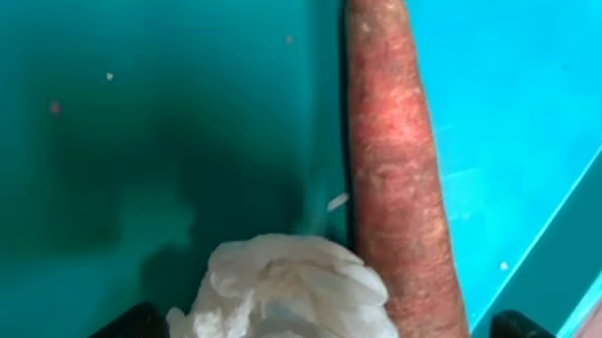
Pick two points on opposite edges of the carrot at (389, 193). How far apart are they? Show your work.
Actual span ≈ 1.9 cm
Endpoints: (354, 200), (438, 184)
Span in the image = √((438 - 354)² + (200 - 184)²) = 86 px
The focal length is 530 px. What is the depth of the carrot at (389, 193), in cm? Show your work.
Distance = focal length × actual span / span in the image = 530 × 1.9 / 86 = 11.7 cm
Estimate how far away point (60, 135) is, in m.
0.108
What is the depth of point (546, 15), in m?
0.133
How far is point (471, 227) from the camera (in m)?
0.142
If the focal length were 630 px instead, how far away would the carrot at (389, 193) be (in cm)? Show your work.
Distance = focal length × actual span / span in the image = 630 × 1.9 / 86 = 13.9 cm
